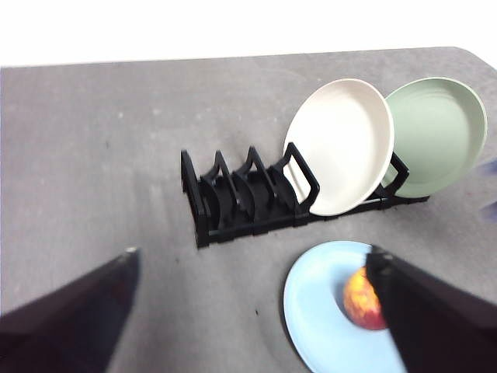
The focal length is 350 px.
**Should a stitched panorama frame go on the left or right edge to reveal more space on the apple's side of the gripper?**
right

**In the camera's view, which way, right or left, should the apple be pushed to move it away from the gripper?**
right

